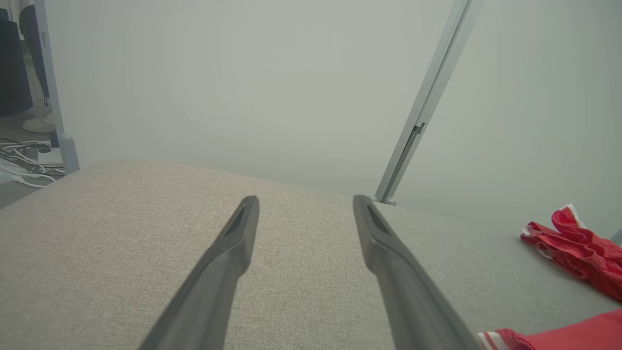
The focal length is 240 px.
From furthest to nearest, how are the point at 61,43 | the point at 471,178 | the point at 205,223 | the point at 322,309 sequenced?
the point at 471,178
the point at 61,43
the point at 205,223
the point at 322,309

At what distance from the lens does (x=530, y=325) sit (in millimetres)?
262

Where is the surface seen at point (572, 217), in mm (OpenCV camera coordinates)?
(494, 87, 427)

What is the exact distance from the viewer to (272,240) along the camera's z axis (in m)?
0.294

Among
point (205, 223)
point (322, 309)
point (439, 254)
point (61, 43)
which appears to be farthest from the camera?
point (61, 43)

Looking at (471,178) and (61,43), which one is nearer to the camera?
(61,43)

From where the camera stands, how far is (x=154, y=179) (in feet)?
1.224

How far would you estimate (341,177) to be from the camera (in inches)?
29.92

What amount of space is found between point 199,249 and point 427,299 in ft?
0.828

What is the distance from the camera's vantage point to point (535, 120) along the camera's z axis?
68.1cm

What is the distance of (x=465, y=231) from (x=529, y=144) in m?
0.508

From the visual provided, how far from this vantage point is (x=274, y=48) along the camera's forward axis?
1.943 feet

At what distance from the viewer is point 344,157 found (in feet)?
2.392

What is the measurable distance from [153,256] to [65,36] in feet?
2.282

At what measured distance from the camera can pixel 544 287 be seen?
1.101ft

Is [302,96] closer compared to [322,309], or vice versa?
[322,309]

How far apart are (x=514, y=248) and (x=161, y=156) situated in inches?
34.90

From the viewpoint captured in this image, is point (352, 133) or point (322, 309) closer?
point (322, 309)

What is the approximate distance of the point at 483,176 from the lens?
0.773m

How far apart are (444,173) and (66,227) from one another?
870 mm

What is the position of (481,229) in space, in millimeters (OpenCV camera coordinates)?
(352, 120, 483)

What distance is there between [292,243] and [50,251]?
0.241 metres

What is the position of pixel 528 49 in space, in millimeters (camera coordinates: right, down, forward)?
(566, -313, 590)
